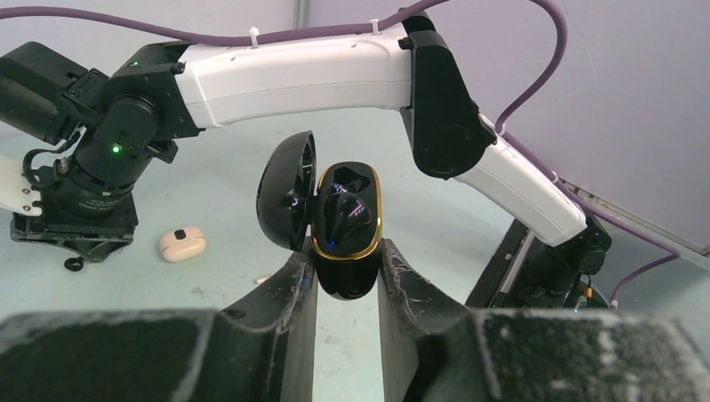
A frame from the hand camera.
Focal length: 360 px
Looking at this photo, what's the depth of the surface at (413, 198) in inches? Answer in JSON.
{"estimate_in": 24.9}
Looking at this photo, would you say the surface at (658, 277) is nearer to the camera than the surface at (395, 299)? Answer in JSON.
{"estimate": false}
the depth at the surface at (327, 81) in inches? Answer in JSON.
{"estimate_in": 10.9}
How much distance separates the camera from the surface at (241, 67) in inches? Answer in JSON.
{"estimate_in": 10.5}
